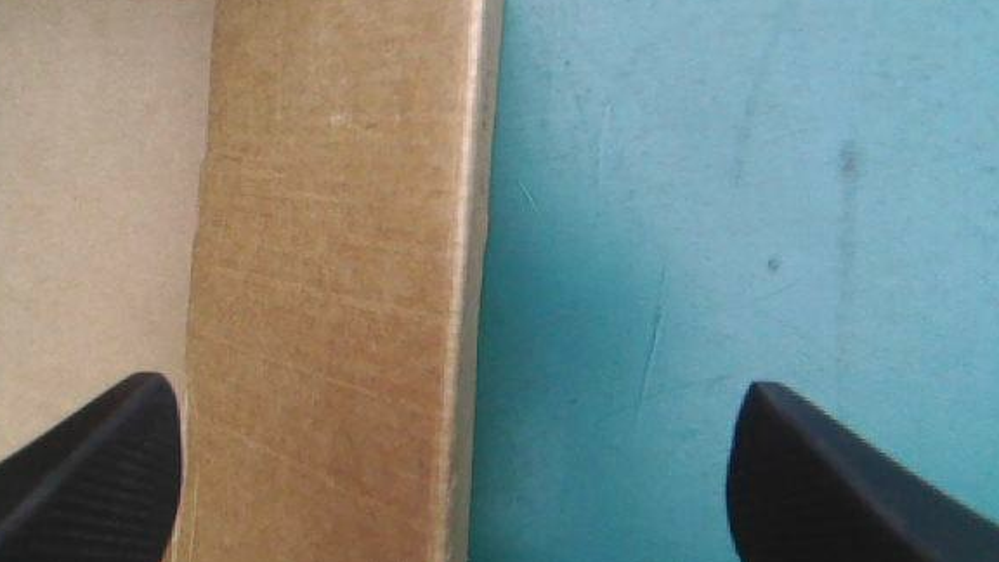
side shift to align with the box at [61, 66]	Left 12.7 cm.
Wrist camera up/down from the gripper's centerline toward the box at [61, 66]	Up.
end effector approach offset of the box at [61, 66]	17.6 cm.
